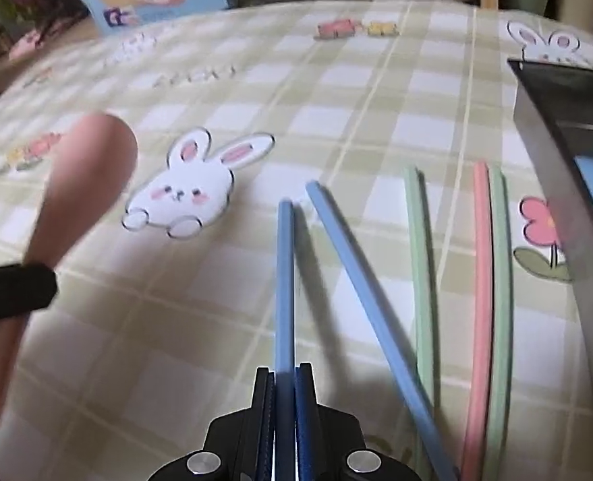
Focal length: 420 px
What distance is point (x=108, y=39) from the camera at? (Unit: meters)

Looks like 0.521m.

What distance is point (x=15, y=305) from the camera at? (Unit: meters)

Looks like 0.125m.

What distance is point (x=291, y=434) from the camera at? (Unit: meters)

Looks like 0.101m.

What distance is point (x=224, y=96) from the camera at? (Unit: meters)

Looks like 0.307m.

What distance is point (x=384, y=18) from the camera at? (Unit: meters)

Looks like 0.362m.

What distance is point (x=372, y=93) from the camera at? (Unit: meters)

Looks like 0.271m.

